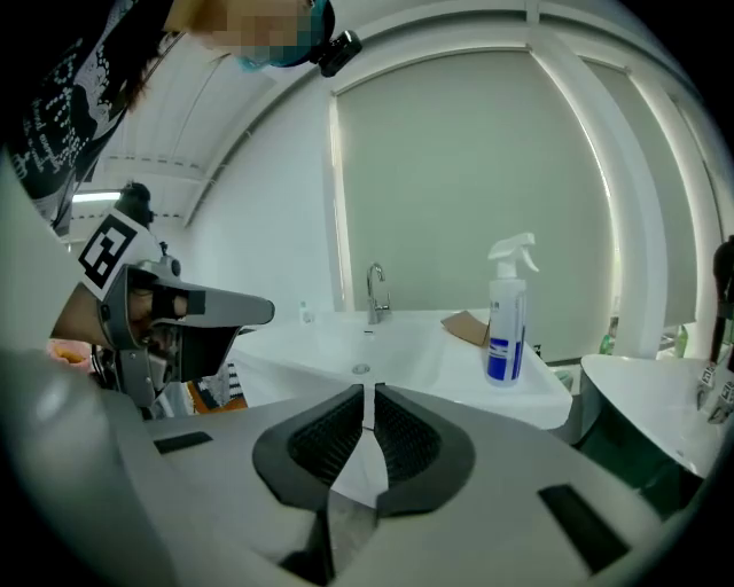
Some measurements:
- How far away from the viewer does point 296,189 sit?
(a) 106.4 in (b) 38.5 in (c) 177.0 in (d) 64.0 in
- b
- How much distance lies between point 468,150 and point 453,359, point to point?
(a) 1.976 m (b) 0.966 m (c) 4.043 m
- b
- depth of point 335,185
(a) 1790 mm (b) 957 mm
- b
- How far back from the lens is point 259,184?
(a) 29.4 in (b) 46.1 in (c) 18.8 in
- b
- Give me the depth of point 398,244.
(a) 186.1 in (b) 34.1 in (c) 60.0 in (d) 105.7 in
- b
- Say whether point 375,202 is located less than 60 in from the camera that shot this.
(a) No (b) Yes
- b
